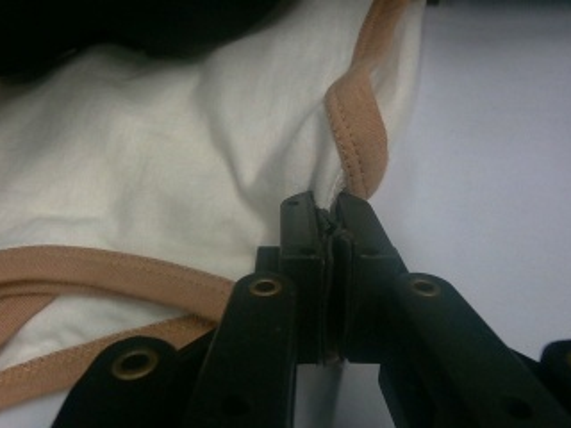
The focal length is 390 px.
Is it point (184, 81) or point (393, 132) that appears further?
point (184, 81)

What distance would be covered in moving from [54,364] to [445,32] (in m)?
0.163

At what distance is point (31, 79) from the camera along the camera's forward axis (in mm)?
147

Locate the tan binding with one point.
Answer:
(359, 115)

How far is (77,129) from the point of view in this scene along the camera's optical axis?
0.124m

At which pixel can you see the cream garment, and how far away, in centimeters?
(129, 188), 10.8 centimeters

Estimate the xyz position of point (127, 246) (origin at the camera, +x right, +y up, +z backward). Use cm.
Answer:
(-4.0, -0.8, -9.8)

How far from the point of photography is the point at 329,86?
0.128 meters

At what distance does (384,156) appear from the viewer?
0.356 feet

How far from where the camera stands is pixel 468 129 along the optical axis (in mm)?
125

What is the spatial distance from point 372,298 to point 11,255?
87mm

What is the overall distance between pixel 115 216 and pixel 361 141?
70 mm

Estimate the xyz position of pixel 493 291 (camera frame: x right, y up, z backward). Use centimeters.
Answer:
(5.5, -2.0, -10.1)

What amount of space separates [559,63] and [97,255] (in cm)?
16.0

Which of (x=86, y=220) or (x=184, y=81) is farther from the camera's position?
(x=184, y=81)

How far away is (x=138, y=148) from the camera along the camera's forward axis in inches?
4.62

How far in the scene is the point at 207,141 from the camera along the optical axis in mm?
120

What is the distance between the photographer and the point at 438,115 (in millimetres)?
128
